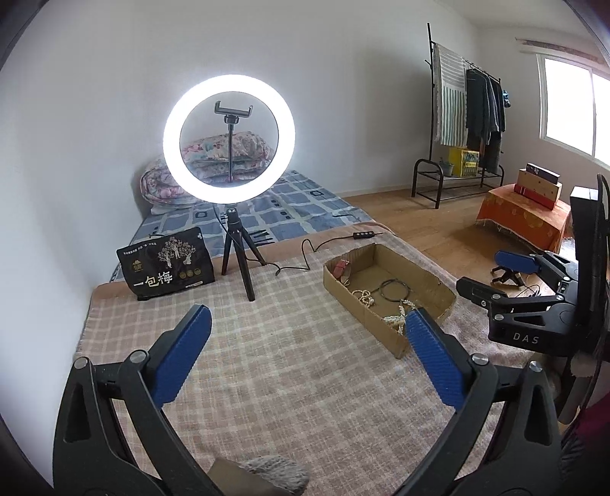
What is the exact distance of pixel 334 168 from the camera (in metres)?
1.869

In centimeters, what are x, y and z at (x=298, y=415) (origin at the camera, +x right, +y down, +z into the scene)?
(-1.2, 25.5, 27.5)

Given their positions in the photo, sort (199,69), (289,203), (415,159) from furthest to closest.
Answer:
(415,159) → (199,69) → (289,203)

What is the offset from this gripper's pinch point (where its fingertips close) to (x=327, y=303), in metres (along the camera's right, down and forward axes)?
(0.045, 0.098, 0.356)

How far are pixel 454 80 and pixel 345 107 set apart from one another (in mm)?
1105

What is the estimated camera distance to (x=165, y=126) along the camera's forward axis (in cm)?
32.9

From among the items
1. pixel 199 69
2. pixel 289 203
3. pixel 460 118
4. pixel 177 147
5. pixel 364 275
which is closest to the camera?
pixel 177 147

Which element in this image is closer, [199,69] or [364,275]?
[364,275]

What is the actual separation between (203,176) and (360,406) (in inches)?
45.58

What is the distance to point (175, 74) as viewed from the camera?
43.22 inches

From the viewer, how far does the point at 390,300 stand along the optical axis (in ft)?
1.547

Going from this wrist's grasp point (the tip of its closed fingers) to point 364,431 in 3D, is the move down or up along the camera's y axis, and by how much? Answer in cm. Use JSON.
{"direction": "down", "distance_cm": 23.4}

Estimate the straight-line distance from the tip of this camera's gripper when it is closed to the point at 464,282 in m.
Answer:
0.145

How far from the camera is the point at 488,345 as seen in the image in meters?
0.326

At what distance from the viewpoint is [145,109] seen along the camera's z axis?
1104mm

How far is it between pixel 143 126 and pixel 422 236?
6.328 feet

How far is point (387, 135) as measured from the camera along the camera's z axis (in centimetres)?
188.0

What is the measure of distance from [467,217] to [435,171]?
612 mm

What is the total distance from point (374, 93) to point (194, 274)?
6.373 feet

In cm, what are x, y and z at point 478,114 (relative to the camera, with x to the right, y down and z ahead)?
(161.6, -118.9, 152.0)

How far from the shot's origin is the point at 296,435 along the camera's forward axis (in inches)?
9.66

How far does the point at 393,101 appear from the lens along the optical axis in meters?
1.734

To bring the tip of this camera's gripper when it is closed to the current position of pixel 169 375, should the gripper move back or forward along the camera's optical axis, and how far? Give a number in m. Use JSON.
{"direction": "back", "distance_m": 0.063}

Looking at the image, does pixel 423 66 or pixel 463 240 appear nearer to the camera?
pixel 463 240

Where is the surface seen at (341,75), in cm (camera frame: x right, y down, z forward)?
(27.6, -130.2, 149.9)

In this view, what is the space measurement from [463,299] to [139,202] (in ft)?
4.622
